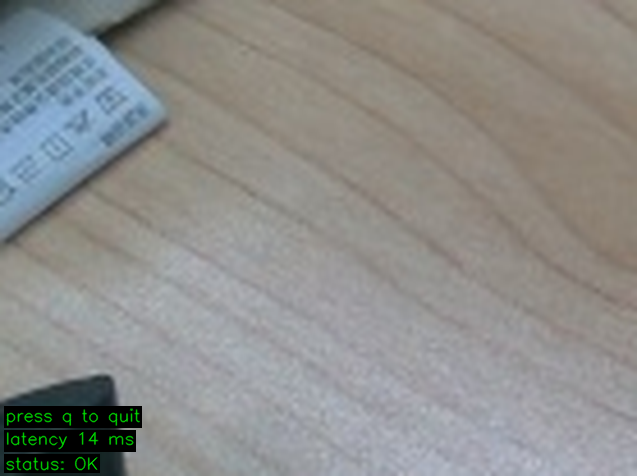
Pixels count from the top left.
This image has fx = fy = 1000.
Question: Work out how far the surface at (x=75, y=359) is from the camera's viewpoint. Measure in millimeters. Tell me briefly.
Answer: Looks like 117 mm.

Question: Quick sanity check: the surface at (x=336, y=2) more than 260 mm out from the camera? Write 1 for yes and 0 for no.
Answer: 0

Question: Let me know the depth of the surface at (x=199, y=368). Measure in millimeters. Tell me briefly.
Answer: Around 113 mm.

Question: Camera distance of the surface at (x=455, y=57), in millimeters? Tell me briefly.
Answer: About 133 mm from the camera.

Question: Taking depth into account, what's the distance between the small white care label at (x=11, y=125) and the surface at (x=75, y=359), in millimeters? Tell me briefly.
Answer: Around 32 mm, point to point.

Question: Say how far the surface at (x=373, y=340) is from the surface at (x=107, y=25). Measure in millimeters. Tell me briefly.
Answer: Around 61 mm, point to point.

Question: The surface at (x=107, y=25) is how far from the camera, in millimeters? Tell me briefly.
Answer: About 144 mm.

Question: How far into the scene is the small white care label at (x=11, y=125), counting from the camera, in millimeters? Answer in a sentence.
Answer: It's roughly 131 mm from the lens.

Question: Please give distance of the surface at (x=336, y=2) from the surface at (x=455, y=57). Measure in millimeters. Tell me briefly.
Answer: Just about 19 mm.

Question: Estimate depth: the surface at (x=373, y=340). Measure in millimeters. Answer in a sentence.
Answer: It's 111 mm away.

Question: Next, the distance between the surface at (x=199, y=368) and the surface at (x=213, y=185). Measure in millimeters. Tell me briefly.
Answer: Looks like 25 mm.

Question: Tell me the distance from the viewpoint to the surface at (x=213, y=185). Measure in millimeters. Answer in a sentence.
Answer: It's about 127 mm away.

